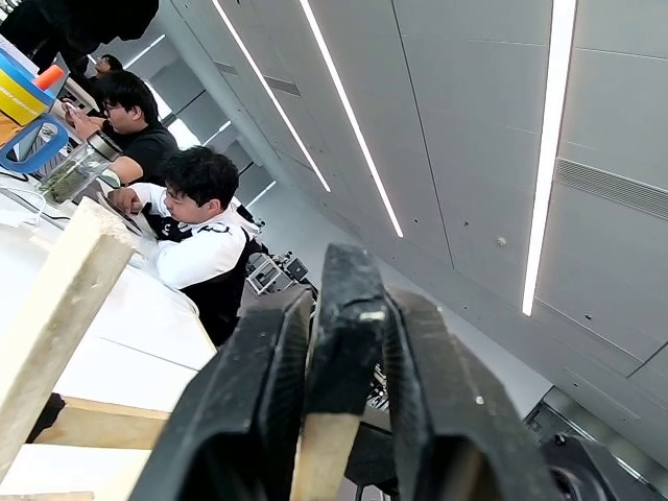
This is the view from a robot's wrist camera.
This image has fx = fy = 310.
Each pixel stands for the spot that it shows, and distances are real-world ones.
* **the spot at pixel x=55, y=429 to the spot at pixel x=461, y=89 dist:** 2816 mm
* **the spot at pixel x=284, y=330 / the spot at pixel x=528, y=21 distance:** 2398 mm
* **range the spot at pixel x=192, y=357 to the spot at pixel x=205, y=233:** 447 mm
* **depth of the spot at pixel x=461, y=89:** 2341 mm
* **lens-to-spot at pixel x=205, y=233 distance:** 966 mm
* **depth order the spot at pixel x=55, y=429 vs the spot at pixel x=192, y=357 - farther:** the spot at pixel x=192, y=357
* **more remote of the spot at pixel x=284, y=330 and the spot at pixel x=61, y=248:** the spot at pixel x=61, y=248
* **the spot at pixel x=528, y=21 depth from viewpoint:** 1718 mm
